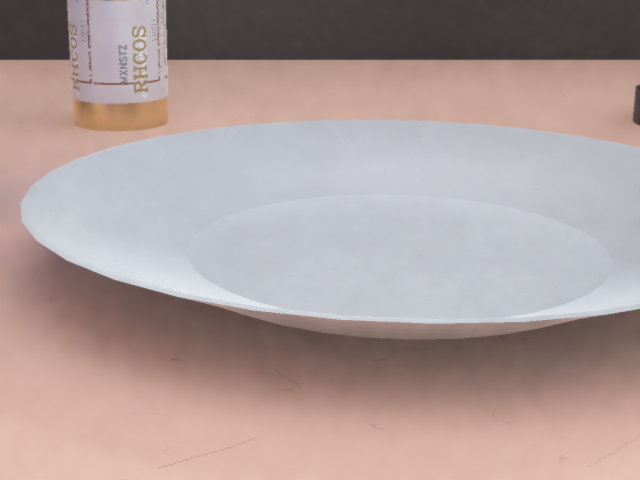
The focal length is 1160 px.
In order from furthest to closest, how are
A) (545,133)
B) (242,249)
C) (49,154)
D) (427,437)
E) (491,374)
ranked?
1. (49,154)
2. (545,133)
3. (242,249)
4. (491,374)
5. (427,437)

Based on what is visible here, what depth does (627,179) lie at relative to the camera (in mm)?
459

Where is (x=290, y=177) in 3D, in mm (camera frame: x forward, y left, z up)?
(488, 12, 26)

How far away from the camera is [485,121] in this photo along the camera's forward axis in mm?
658

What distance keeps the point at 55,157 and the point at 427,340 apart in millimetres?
280

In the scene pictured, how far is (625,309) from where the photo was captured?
0.962ft

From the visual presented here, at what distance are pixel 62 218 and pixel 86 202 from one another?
0.029 m

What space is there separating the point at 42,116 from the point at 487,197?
29.4 centimetres

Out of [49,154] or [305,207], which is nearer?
[305,207]

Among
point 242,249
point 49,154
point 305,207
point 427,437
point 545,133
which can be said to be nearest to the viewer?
point 427,437

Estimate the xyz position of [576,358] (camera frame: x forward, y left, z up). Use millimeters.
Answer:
(327, -72, -33)

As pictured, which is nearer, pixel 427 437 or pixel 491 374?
pixel 427 437

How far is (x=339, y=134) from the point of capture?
51.7 centimetres

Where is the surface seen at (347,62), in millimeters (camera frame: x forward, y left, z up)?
(872, -21, 134)

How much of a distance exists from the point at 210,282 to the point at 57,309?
0.049 m

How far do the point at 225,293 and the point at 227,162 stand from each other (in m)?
0.136

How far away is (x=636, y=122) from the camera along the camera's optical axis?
2.148ft

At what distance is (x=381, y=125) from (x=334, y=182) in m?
0.049

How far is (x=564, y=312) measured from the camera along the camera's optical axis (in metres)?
0.340

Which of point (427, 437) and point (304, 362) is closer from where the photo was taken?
point (427, 437)

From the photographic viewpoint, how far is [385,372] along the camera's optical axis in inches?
12.43

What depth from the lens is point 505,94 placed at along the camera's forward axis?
74.4 centimetres

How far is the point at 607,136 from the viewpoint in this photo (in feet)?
2.039
